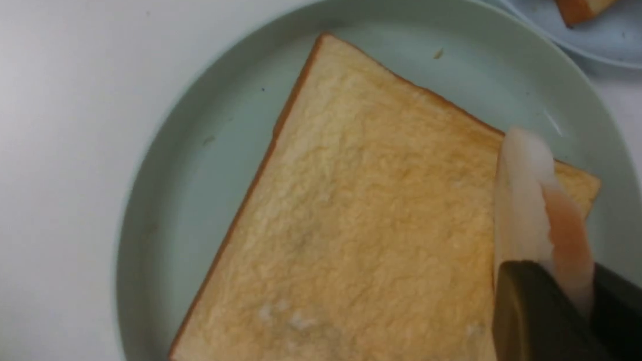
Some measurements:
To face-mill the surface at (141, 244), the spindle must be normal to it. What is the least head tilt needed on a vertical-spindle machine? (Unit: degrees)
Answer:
48
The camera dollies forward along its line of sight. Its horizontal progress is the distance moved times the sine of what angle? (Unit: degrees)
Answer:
13
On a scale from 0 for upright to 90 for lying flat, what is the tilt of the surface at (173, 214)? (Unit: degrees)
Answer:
66
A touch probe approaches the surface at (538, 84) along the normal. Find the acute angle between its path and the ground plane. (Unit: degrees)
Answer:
38
